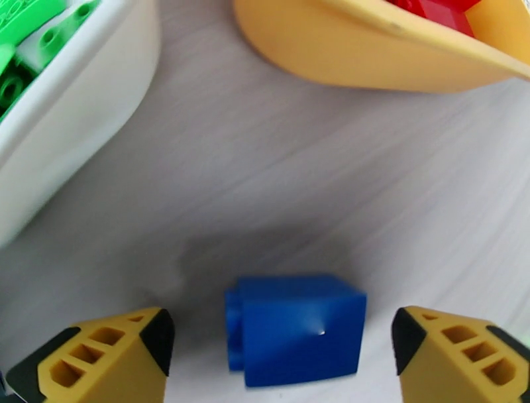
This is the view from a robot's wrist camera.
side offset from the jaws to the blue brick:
Right 0.004 meters.
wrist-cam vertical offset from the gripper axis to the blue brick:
Up 0.020 meters.
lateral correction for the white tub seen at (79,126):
Left.
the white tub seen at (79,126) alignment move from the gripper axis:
Left 0.056 meters; up 0.073 meters.
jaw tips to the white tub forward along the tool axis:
0.005 meters.
